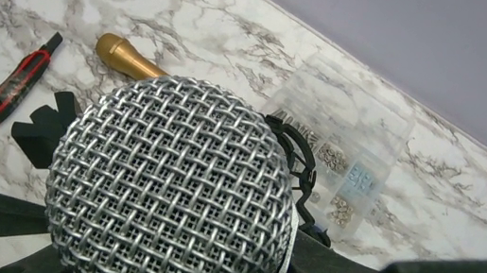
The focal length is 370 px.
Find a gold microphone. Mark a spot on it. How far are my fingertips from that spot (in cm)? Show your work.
Where the fingertips would meet: at (191, 199), depth: about 14.9 cm
Gold microphone: at (116, 53), depth: about 52.9 cm
Ahead = object depth - fingertip depth = 52.9 - 14.9 = 38.0 cm
Right of the fingertips: about -12.2 cm
Down from the fingertips: about -15.8 cm
Distance = sqrt(ahead^2 + right^2 + down^2) = sqrt(38.0^2 + (-12.2)^2 + (-15.8)^2) = 42.9 cm
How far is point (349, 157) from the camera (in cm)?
56.0
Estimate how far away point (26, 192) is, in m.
0.460
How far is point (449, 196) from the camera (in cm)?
56.5
